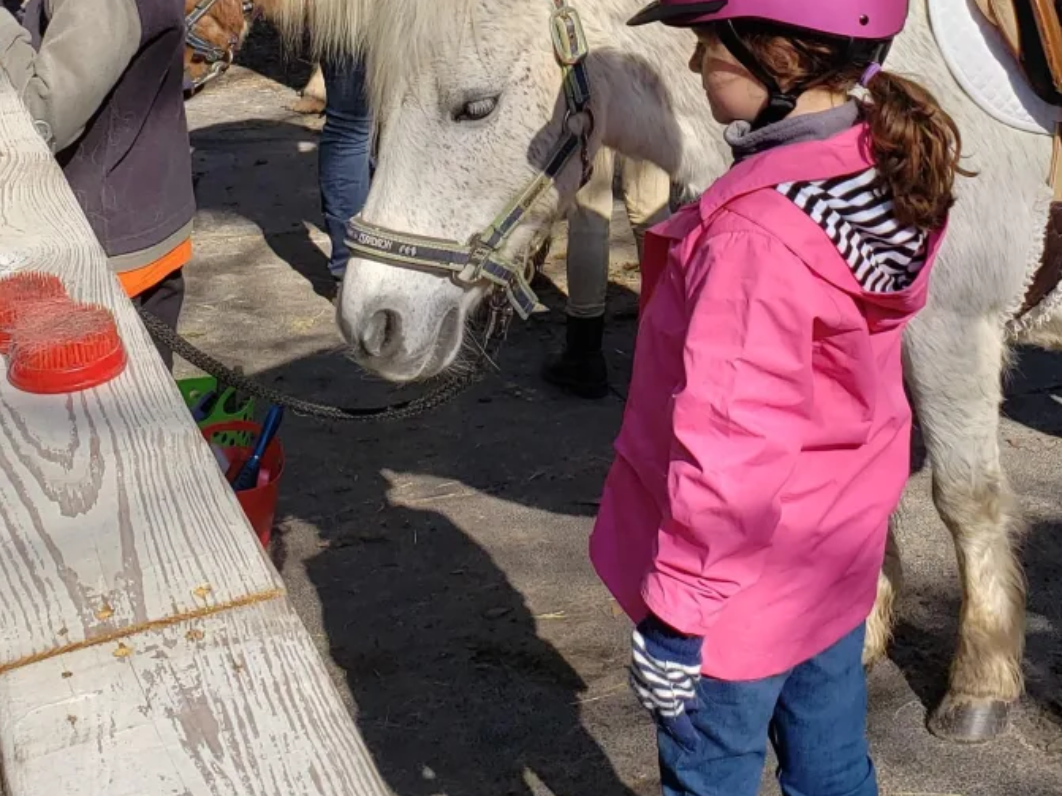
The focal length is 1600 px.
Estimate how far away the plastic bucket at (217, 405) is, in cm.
353.3
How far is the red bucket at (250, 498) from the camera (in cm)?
335.7
